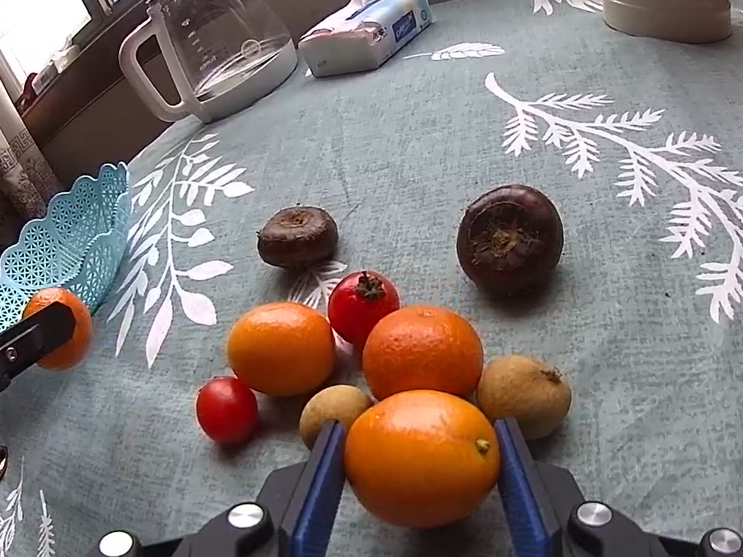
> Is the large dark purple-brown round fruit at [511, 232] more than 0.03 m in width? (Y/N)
Y
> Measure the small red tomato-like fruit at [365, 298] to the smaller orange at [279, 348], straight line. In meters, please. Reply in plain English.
The estimated distance from the smaller orange at [279, 348] to the small red tomato-like fruit at [365, 298] is 0.037 m.
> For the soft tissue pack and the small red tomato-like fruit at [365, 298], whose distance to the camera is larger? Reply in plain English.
Of the two, the soft tissue pack and the small red tomato-like fruit at [365, 298], the farther is the soft tissue pack.
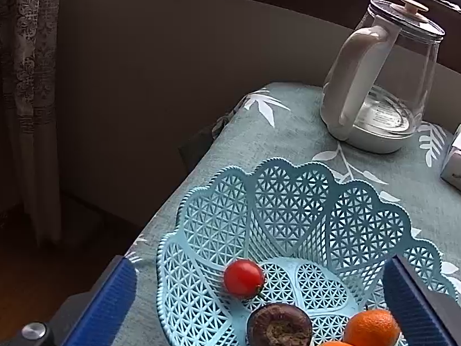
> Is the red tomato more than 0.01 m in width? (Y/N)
Y
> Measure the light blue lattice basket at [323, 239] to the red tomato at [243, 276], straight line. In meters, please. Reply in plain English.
The estimated distance from the red tomato at [243, 276] to the light blue lattice basket at [323, 239] is 0.091 m.
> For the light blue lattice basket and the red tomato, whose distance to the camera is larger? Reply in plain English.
Of the two, the light blue lattice basket and the red tomato, the farther is the light blue lattice basket.
